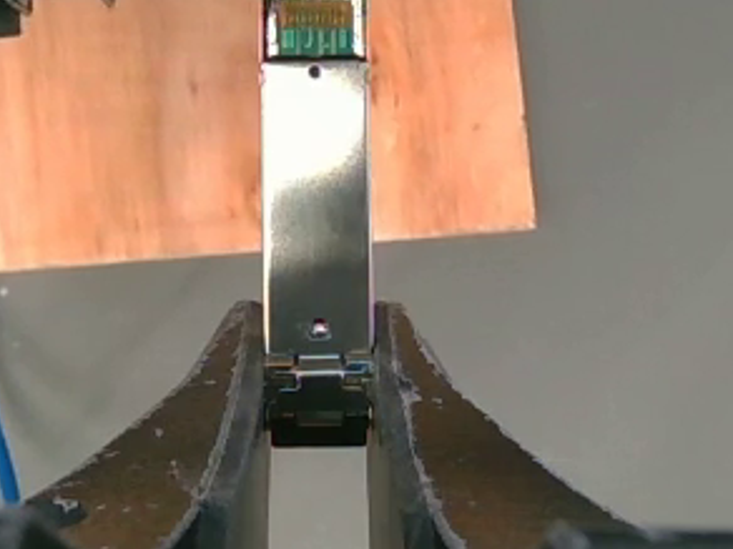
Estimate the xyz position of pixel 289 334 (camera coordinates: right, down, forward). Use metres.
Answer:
(-0.010, 0.007, 0.126)

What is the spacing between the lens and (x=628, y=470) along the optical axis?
15.73 inches

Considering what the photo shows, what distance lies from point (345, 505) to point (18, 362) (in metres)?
0.139

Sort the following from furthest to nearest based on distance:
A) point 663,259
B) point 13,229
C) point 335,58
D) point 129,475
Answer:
point 663,259 > point 13,229 > point 335,58 > point 129,475

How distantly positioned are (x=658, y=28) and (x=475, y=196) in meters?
0.108

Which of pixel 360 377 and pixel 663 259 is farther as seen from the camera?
pixel 663 259

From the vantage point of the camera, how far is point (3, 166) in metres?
0.378

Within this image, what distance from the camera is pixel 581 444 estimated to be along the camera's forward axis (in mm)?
399

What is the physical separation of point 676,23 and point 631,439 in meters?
0.173

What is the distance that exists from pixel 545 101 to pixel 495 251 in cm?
6.6

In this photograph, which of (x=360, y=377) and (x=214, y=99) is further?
(x=214, y=99)

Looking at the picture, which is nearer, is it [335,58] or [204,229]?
[335,58]

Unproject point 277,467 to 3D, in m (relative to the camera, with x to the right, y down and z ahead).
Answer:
(-0.035, 0.075, 0.391)

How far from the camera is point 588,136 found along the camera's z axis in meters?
0.403

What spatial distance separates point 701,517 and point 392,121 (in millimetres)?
200

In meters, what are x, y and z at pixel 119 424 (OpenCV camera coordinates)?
(-0.097, 0.058, 0.389)

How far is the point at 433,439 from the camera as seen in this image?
0.314 feet

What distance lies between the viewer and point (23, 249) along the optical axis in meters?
0.379

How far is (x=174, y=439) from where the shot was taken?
0.094 meters

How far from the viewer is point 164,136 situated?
382 millimetres

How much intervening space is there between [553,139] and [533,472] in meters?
0.327

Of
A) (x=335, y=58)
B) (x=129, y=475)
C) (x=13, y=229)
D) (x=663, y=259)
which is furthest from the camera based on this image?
(x=663, y=259)

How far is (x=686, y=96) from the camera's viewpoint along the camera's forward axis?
0.406 metres
